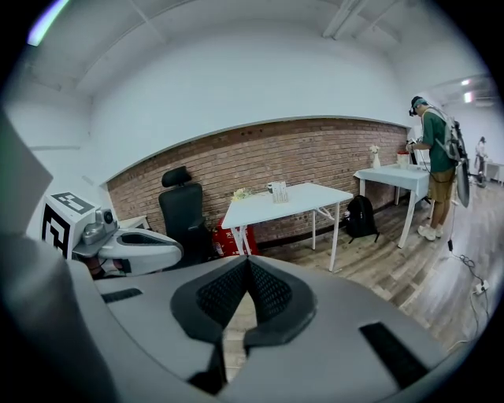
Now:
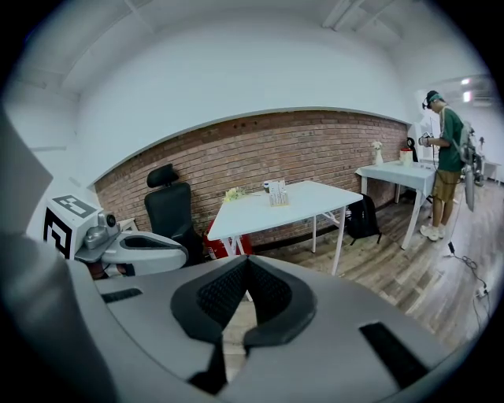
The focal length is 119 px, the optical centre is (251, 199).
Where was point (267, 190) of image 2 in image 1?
[270, 190]
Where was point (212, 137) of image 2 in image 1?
[222, 143]
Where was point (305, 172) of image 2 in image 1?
[305, 175]
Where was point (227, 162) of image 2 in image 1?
[235, 165]
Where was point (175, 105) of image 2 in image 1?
[189, 113]
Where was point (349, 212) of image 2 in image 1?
[347, 213]
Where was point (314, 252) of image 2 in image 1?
[314, 249]
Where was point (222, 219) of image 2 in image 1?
[233, 214]
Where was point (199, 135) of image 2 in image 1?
[210, 141]
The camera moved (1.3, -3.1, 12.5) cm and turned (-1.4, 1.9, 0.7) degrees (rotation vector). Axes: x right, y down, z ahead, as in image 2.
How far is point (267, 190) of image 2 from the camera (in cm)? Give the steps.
In image 1: (270, 190)
Lens distortion: small
Corrected for the turn = (270, 190) rotated by (1.4, -1.9, -0.7) degrees = (266, 187)
Disparity in y = 187 - 190 = -3 px, too small to triangulate
Depth by eye: about 91.0 cm
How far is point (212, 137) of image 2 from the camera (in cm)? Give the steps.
In image 1: (222, 143)
Lens distortion: too large to triangulate
Depth by eye: about 99.7 cm
